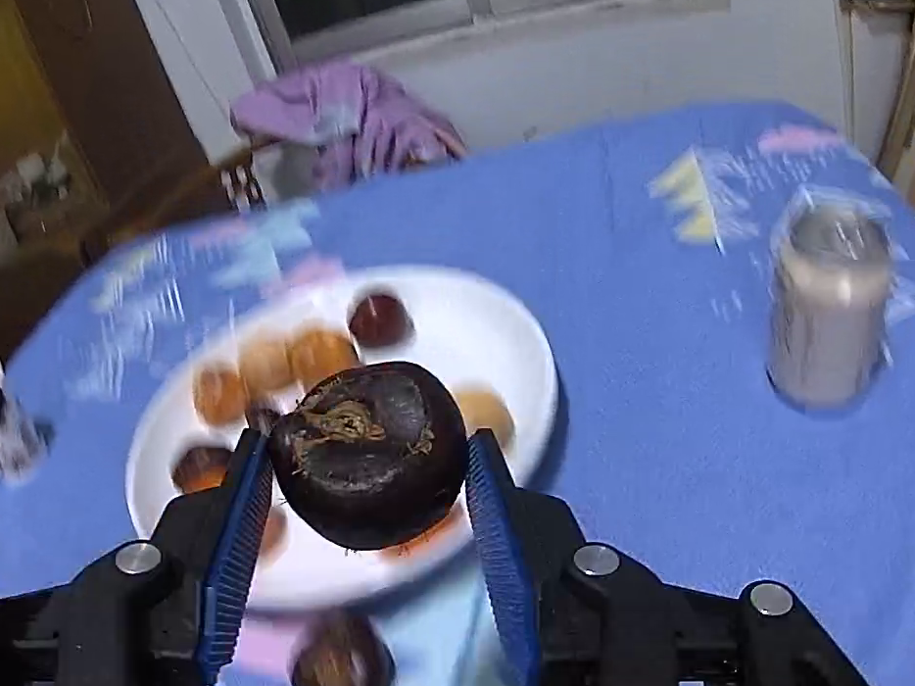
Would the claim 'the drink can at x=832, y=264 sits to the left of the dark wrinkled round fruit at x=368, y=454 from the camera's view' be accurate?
no

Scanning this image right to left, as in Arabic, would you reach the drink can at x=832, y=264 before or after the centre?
before

